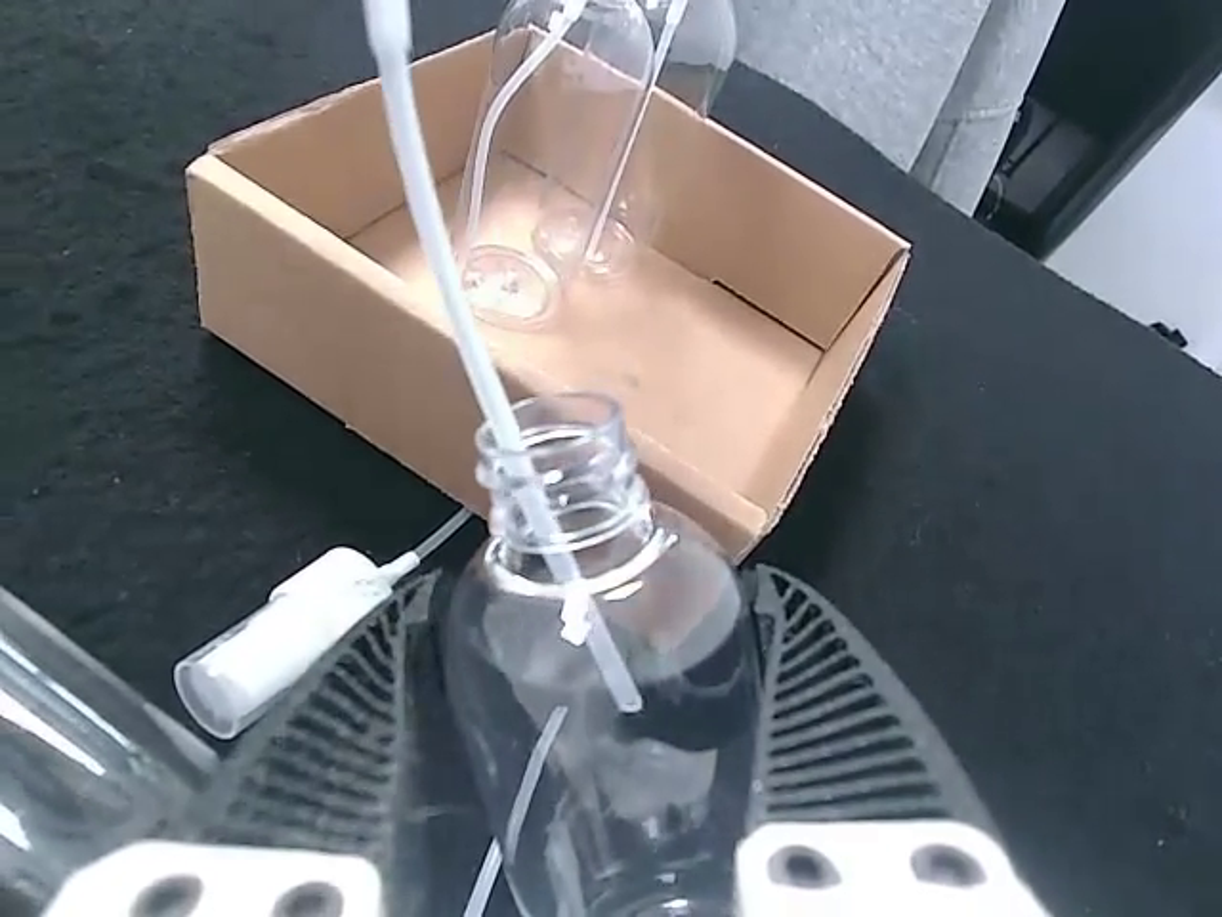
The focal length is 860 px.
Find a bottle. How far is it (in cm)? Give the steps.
Position in the image: (617, 810)
Edge pixels: (443, 655), (757, 655)
Size in pixels = 757 − 443 = 314 px
True size ≈ 3.9 cm
Distance = focal length × true size / size in pixels = 860 × 3.9 / 314 = 10.7 cm
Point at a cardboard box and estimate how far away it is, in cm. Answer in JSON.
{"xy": [732, 339], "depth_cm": 30.4}
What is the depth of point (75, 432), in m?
0.206
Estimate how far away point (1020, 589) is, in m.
0.274
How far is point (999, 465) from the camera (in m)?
0.308
